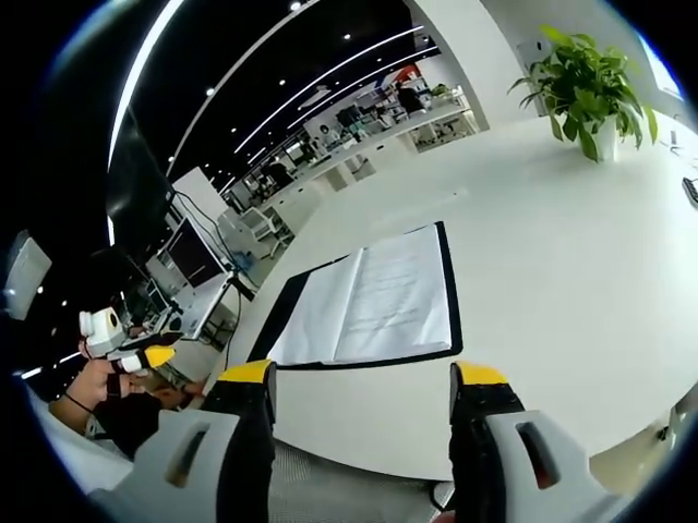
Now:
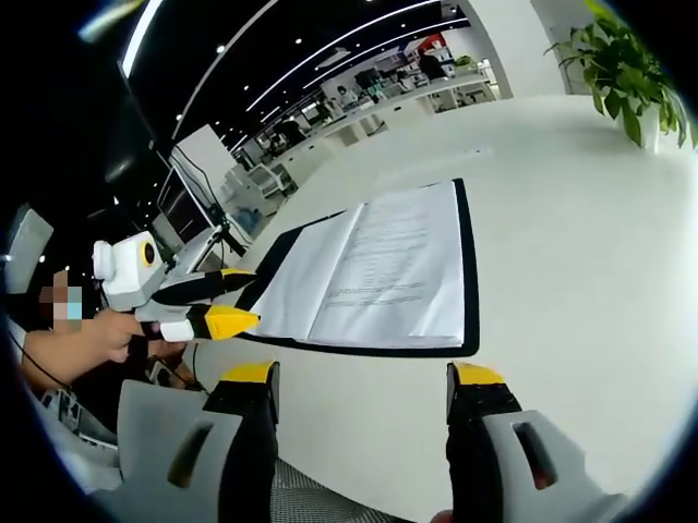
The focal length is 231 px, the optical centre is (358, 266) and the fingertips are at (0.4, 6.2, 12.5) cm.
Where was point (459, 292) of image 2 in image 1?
[445, 311]
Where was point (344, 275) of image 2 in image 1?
[356, 309]
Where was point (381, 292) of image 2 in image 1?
[387, 319]
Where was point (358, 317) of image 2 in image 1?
[371, 339]
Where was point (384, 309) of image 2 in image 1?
[391, 331]
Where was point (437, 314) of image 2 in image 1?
[430, 329]
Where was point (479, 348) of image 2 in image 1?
[462, 348]
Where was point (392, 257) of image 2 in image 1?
[392, 292]
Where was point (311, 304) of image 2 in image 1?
[332, 334]
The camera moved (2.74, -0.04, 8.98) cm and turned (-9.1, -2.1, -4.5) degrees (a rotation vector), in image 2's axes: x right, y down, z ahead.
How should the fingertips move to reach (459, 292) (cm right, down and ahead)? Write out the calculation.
Same point in image 1: (445, 311)
Lens distortion: too large to triangulate
Estimated depth ~ 21.2 cm
Right of the camera ~ 10.0 cm
Down from the camera ~ 2.6 cm
From the fingertips = (right, down, depth) - fingertips = (10.0, 2.6, 21.2) - (0.4, 6.2, 12.5) = (9.6, -3.6, 8.7) cm
Would closing now pinch that exact spot? no
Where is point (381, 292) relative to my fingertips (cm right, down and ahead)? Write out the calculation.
Same point in image 1: (387, 319)
Lens distortion: too large to triangulate
Estimated depth ~ 26.7 cm
Right of the camera = (x - centre x) * depth / focal length = (381 - 358) * 26.7 / 231 = 2.7 cm
Down from the camera = (y - centre y) * depth / focal length = (292 - 266) * 26.7 / 231 = 3.0 cm
From the fingertips = (right, down, depth) - fingertips = (2.7, 3.0, 26.7) - (0.4, 6.2, 12.5) = (2.3, -3.2, 14.2) cm
Would closing now pinch that exact spot? no
